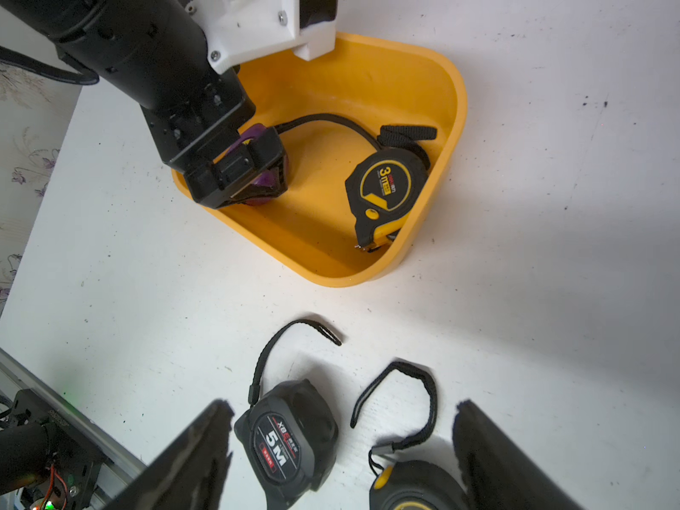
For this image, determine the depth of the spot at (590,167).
19.9cm.
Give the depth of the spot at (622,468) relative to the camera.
16.5cm.
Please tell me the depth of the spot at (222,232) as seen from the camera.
31.6cm.
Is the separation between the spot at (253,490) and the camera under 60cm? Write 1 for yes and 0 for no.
1
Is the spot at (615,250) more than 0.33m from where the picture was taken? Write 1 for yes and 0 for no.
0
